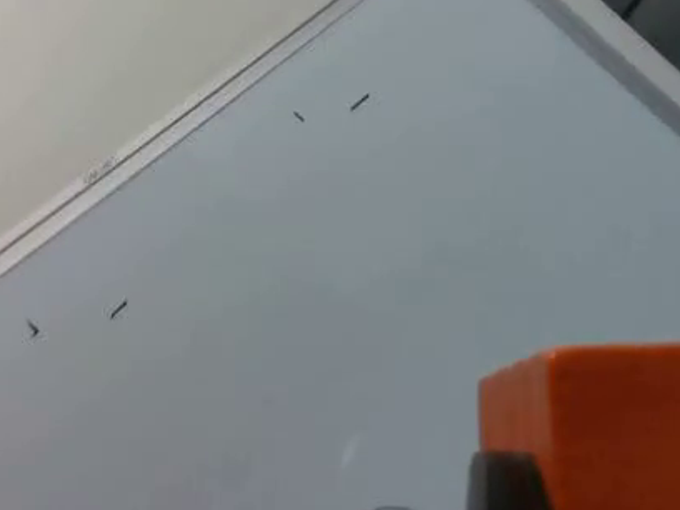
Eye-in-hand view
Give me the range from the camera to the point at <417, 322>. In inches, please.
22.0

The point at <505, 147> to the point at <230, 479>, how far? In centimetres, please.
25.6

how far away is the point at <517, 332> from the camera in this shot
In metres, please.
0.569

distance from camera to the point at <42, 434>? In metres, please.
0.503

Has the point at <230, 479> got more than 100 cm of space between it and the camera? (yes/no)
no

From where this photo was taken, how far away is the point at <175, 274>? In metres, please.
0.544

